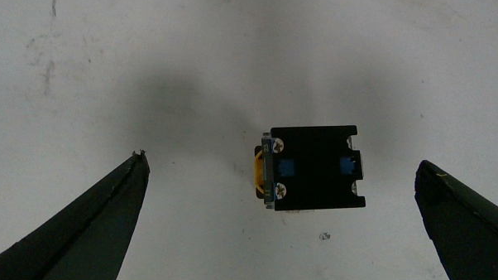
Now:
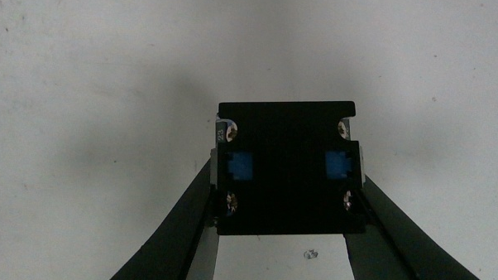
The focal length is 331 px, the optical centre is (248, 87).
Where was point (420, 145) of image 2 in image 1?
[410, 152]
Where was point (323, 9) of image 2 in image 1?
[333, 44]
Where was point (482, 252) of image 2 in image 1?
hidden
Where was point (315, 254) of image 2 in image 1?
[328, 236]
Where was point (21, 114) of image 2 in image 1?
[102, 126]
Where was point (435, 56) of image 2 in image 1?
[422, 82]
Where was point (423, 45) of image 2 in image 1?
[412, 72]
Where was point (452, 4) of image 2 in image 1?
[437, 40]
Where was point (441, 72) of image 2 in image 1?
[427, 94]
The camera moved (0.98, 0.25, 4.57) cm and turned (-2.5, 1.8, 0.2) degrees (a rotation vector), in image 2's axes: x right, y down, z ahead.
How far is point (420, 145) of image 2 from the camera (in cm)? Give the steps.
Match in image 1: (410, 152)
Lens distortion: small
Corrected for the turn = (410, 152) rotated by (2.5, -1.8, -0.2) degrees = (396, 136)
Shift in x = 396 - 420 = -24 px
Pixels from centre = 396 - 248 = 148 px
Depth = (focal length * move right - pixels from centre * move ahead) / shift = (331 * 0.98 - 148 * 4.57) / (-24) = (324.38 - 676.36) / (-24) = -351.98 / (-24) = 14.7 cm
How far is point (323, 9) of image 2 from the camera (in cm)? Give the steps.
Match in image 1: (333, 44)
Lens distortion: small
Corrected for the turn = (333, 44) rotated by (2.5, -1.8, -0.2) degrees = (322, 29)
Shift in y = 29 - 9 = 20 px
Pixels from centre = 29 - 87 = -58 px
Depth = (focal length * move down - pixels from centre * move ahead) / shift = (331 * 0.25 - (-58) * 4.57) / 20 = (82.75 - (-265.06)) / 20 = 347.81 / 20 = 17.4 cm
